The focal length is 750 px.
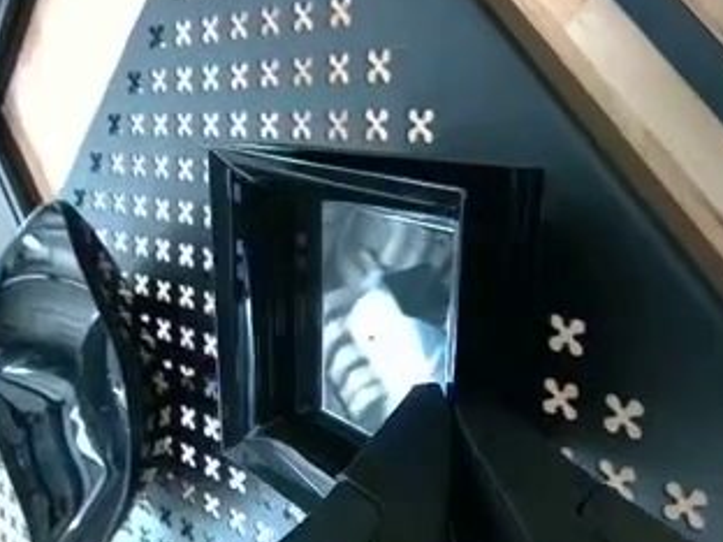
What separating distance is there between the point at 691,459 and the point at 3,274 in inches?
7.94

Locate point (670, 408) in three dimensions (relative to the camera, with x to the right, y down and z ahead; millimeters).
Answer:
(48, 21, 113)

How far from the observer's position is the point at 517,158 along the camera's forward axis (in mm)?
129

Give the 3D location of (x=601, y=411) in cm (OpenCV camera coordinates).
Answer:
(4.0, 2.3, 12.1)

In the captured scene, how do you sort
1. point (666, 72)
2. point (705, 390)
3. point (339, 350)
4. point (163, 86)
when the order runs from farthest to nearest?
point (666, 72) > point (163, 86) > point (339, 350) > point (705, 390)

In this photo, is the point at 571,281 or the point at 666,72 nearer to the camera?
the point at 571,281

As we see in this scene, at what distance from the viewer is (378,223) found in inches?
5.30

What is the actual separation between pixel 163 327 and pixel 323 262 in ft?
0.29

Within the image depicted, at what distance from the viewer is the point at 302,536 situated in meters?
0.06

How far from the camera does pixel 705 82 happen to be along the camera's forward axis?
0.777 ft

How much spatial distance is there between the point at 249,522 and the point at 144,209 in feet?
0.30

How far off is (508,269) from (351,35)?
6.4 centimetres

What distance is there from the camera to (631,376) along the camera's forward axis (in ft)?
0.38

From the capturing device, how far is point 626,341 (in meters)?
0.12

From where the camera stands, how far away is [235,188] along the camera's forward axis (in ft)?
0.48

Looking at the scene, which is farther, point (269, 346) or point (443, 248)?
point (269, 346)

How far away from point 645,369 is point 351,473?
61 millimetres

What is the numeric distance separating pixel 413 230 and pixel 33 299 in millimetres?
142

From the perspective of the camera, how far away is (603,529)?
63 millimetres

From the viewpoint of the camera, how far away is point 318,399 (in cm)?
15.1

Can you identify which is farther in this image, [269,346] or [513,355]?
[269,346]

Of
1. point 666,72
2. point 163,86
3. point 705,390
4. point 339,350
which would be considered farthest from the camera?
point 666,72

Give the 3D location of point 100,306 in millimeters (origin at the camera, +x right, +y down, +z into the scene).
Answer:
(-70, 10, 203)
